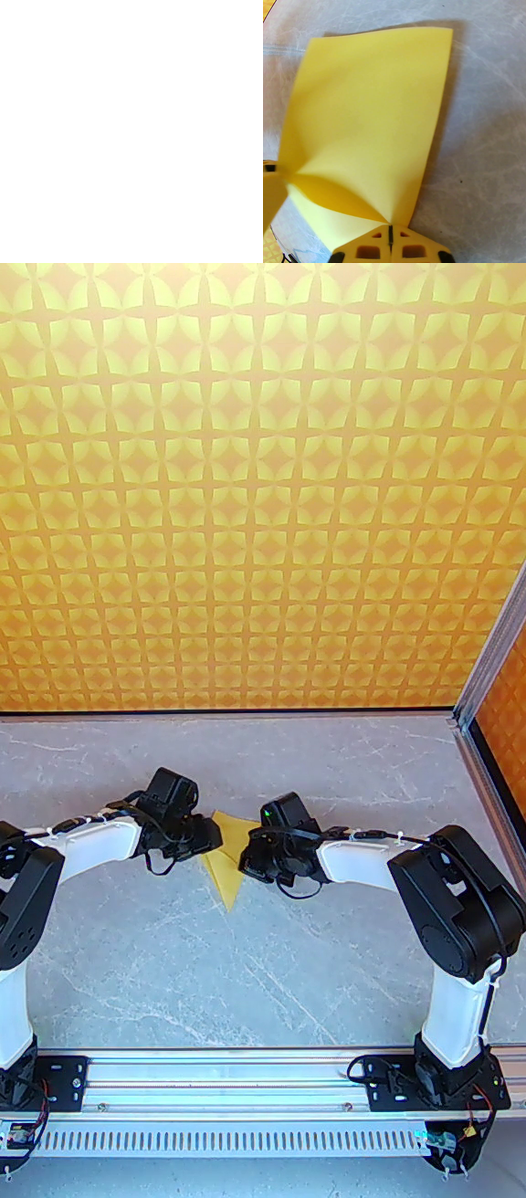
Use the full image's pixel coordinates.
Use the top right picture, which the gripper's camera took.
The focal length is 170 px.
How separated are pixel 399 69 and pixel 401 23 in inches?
1.02

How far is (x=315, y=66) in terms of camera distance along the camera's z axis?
10.4 cm

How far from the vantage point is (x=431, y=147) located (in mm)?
71

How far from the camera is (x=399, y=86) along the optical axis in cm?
7.4

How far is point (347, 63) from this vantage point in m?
0.088

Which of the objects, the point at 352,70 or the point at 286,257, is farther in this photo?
the point at 286,257

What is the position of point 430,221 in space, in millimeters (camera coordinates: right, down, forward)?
(18, 44, 75)

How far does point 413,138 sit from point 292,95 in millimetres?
107

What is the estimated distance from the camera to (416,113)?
72 millimetres

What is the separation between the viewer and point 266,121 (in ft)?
0.694

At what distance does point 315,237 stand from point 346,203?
0.124 meters

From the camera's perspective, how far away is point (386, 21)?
0.076 m

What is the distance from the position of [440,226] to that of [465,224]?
13mm

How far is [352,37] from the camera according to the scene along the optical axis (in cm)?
8.7

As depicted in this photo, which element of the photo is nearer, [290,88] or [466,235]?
[466,235]

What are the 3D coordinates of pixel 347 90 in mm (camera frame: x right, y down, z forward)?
(-25, -22, 89)

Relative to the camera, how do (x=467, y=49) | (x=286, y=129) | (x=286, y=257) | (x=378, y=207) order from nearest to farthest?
1. (x=467, y=49)
2. (x=378, y=207)
3. (x=286, y=129)
4. (x=286, y=257)
